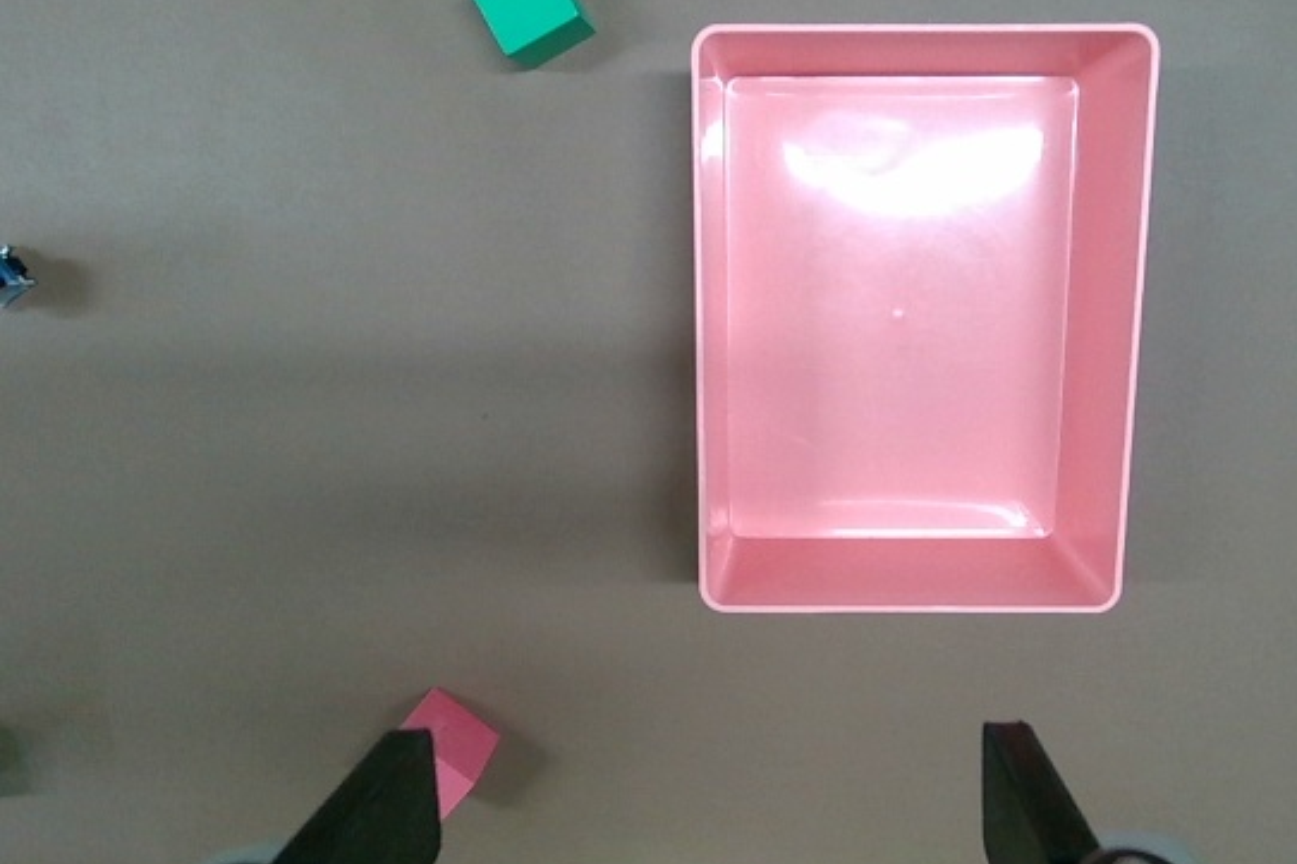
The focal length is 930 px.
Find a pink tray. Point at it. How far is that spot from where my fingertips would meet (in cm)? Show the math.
Where the fingertips would meet: at (710, 738), depth ≈ 16.4 cm
Pink tray: at (922, 195), depth ≈ 58.0 cm
Forward = object depth − fingertip depth = 58.0 − 16.4 = 41.6 cm
Right of the fingertips ≈ 10.5 cm
Down from the fingertips ≈ -18.9 cm
Straight-line distance = √(forward² + right² + down²) = √(41.6² + 10.5² + (-18.9)²) = 46.9 cm
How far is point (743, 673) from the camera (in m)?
0.65
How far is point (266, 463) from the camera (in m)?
0.63
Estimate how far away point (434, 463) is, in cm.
62.5
